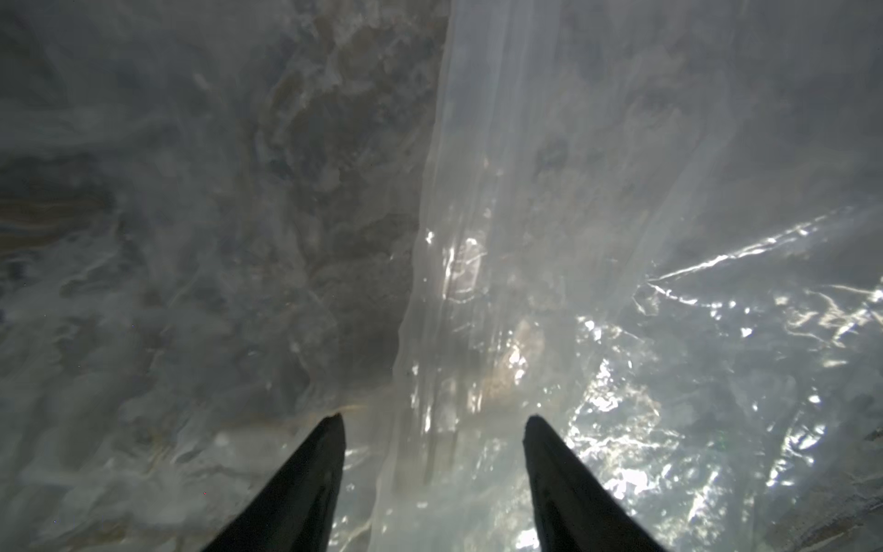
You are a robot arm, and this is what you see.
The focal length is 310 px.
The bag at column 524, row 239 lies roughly 0.069 m from the fingertips.
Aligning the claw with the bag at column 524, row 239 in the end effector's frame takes 0.032 m right and 0.045 m up.
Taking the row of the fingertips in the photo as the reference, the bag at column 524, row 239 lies above it.
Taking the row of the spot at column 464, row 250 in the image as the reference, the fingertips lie below it.
